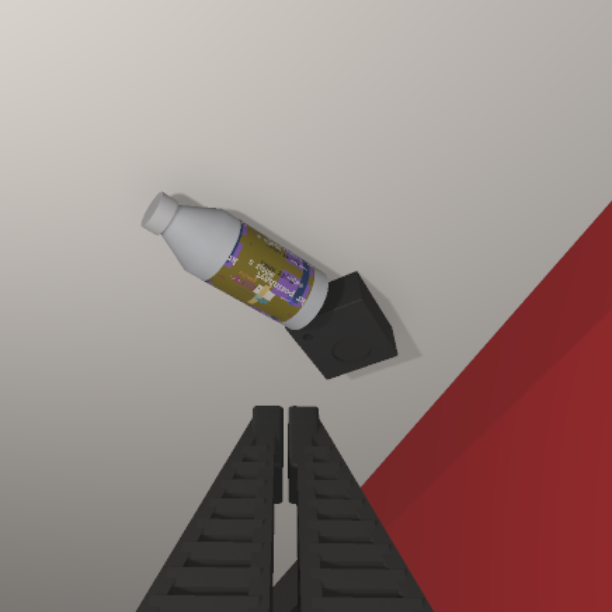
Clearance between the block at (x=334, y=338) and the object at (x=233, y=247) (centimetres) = 0.4
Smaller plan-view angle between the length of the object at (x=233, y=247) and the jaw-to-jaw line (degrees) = 39
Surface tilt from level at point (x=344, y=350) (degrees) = 1
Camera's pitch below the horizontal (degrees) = 45
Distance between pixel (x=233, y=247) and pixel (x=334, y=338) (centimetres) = 14.1
